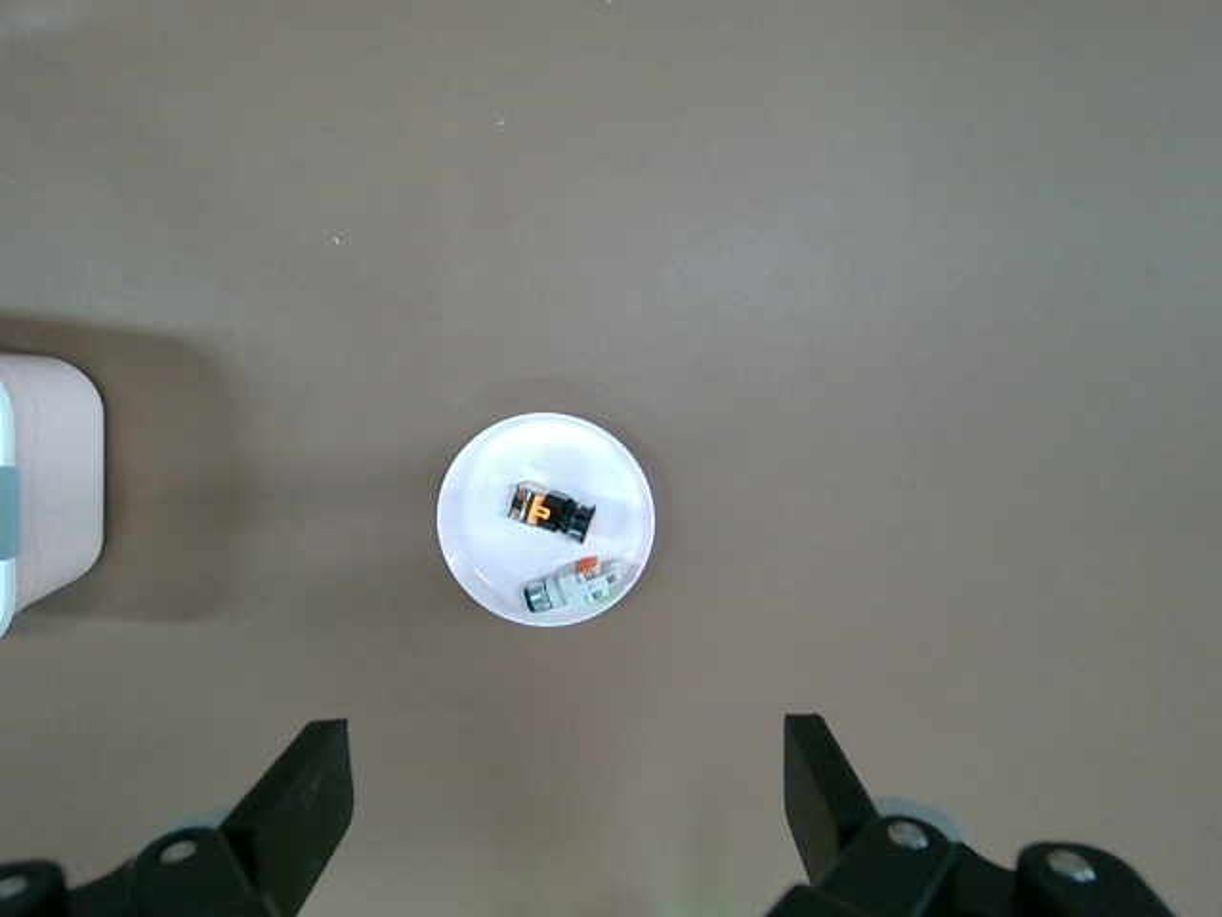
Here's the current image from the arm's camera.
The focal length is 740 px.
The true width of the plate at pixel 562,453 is 7.2 inches.
